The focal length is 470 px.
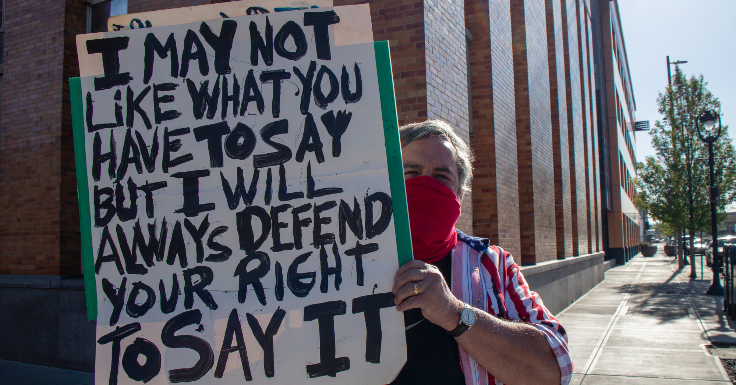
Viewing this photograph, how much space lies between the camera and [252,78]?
1.54 m

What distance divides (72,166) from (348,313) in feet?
20.9

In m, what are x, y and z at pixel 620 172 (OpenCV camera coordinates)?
(16.21, -1.28, 29.97)

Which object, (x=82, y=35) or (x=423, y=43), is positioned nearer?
(x=82, y=35)

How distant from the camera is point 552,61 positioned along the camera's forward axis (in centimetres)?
1212

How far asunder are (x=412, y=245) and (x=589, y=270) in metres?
14.5

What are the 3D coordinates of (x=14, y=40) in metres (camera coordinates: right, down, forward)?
(-5.16, -2.22, 6.80)

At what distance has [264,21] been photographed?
61.2 inches

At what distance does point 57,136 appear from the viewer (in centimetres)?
628

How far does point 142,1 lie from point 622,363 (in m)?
8.02

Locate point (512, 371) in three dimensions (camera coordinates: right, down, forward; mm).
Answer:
(449, 559, 1452)

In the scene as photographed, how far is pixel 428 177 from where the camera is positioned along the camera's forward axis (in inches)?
67.1

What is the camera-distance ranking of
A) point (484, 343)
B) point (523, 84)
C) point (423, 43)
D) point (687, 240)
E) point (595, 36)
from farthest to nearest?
point (687, 240), point (595, 36), point (523, 84), point (423, 43), point (484, 343)

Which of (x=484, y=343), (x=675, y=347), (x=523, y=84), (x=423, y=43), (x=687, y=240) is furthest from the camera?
(x=687, y=240)

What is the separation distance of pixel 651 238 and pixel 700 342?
76.9 metres

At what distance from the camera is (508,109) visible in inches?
306

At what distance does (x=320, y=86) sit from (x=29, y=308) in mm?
6613

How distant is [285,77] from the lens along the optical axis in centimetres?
153

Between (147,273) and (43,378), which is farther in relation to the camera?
(43,378)

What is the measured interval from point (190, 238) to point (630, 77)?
5608cm

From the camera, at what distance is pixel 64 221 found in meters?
6.23

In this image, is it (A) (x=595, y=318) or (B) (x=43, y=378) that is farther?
(A) (x=595, y=318)

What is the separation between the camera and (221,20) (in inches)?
61.8
